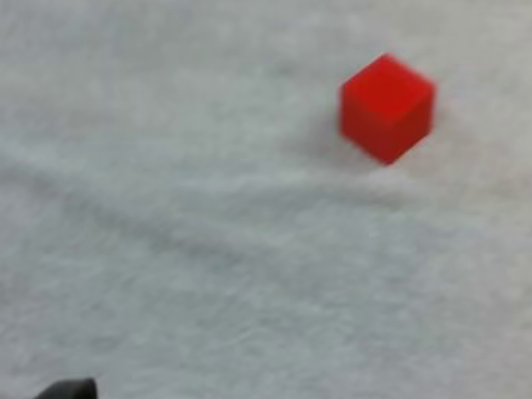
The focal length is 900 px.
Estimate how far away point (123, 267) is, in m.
0.482
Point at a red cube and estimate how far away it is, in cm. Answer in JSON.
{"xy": [387, 100], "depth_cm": 49.8}
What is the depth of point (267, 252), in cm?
48.5
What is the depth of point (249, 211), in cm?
50.2
